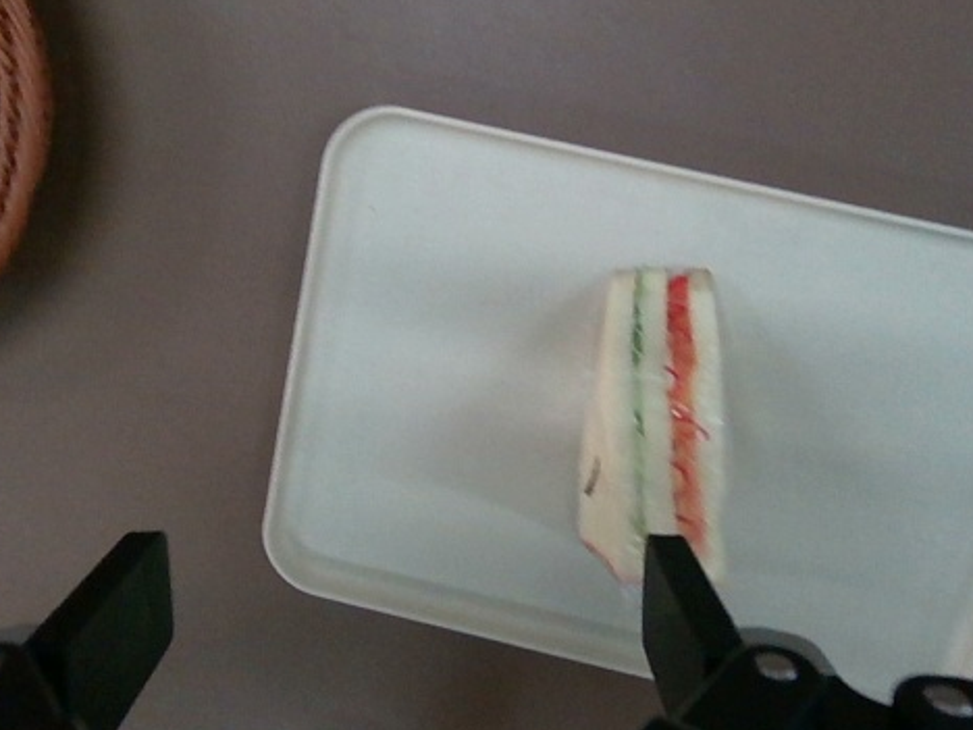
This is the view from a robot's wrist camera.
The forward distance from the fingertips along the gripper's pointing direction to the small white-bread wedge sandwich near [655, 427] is 210 mm.
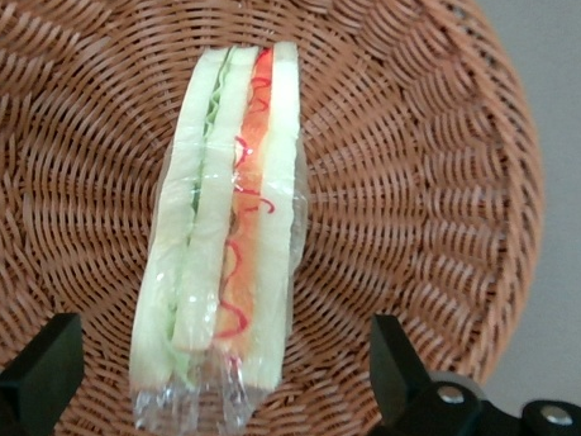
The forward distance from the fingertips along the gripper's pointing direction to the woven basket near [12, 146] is 102 mm.
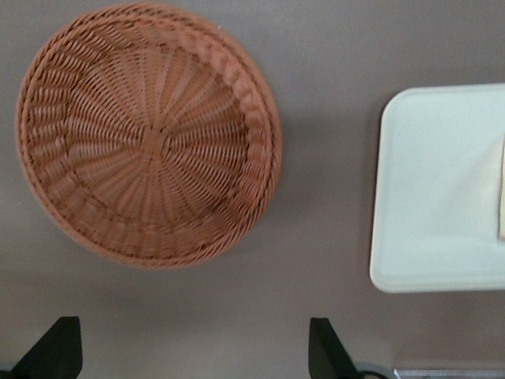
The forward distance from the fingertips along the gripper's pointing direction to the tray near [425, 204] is 328 mm.
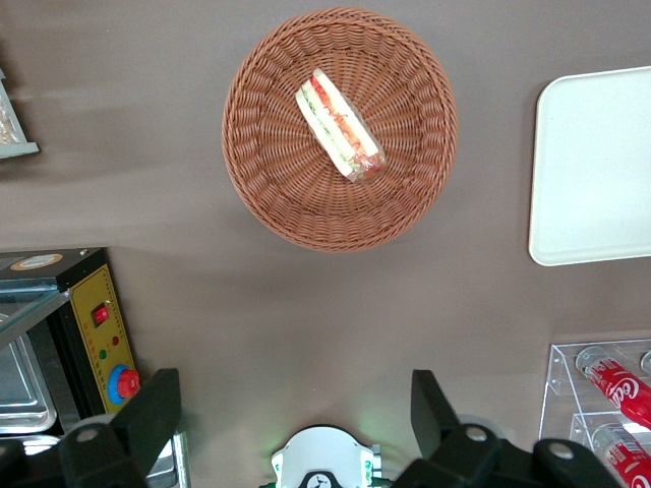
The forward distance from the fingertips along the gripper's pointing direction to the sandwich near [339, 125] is 310 mm.
